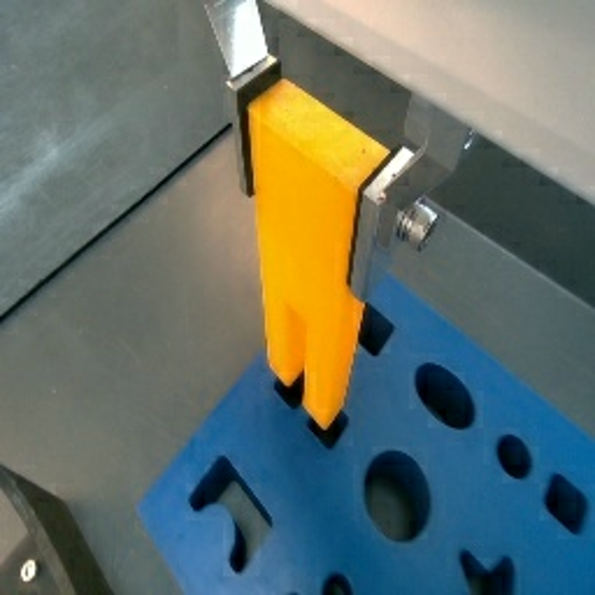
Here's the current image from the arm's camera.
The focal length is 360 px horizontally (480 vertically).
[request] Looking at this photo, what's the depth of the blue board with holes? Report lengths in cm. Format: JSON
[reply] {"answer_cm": 23.4}
